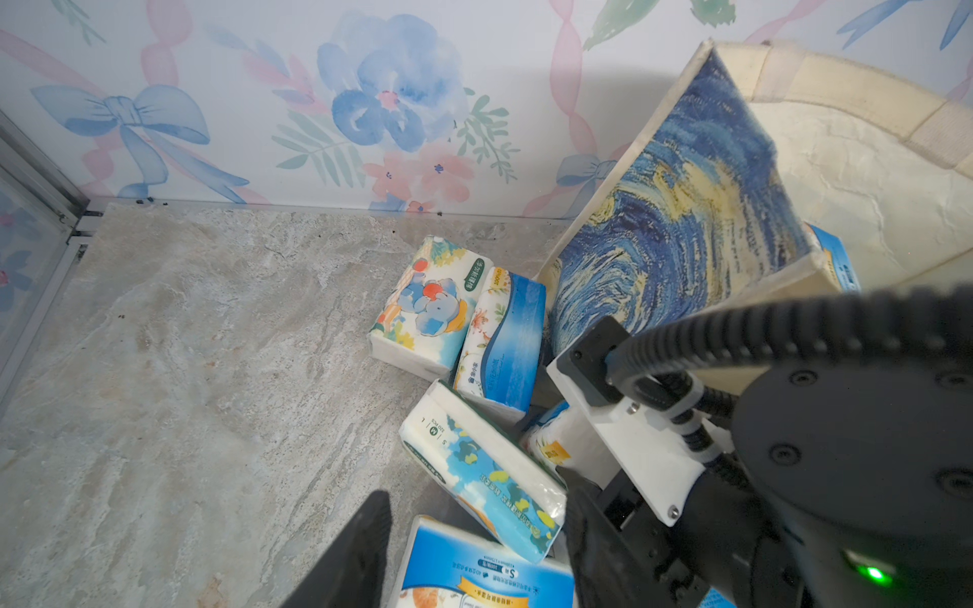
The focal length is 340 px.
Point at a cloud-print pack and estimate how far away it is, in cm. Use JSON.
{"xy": [484, 473], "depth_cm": 26.4}
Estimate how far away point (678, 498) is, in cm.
15.2
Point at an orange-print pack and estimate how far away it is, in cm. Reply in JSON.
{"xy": [484, 574], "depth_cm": 25.2}
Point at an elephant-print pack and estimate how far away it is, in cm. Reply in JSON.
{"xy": [426, 306], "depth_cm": 35.4}
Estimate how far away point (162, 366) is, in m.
0.34
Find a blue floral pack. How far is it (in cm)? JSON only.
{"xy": [506, 336], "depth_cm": 32.4}
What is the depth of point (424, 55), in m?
0.35
